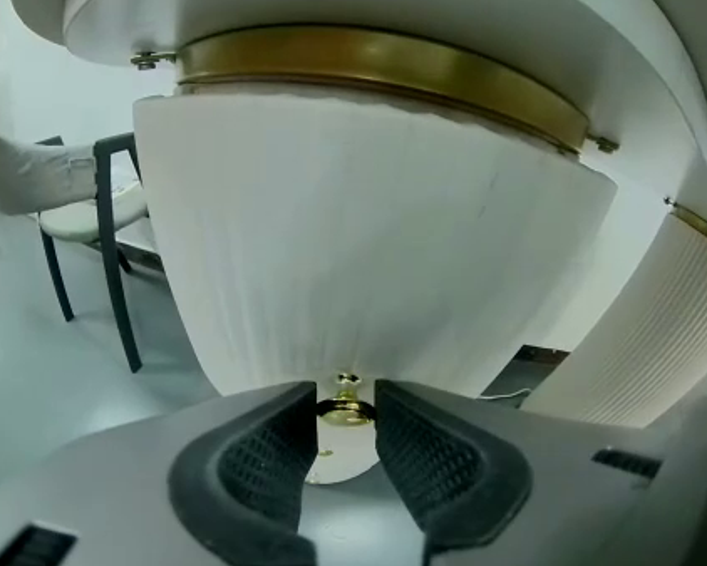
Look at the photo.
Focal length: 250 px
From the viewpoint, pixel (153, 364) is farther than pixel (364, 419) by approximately 0.574 m.
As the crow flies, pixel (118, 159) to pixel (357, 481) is 1.033 m.
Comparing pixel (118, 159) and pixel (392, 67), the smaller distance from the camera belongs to pixel (392, 67).
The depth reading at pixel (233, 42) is 0.079 m.
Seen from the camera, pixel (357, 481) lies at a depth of 0.547 m.
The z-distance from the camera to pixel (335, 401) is 0.105 m.
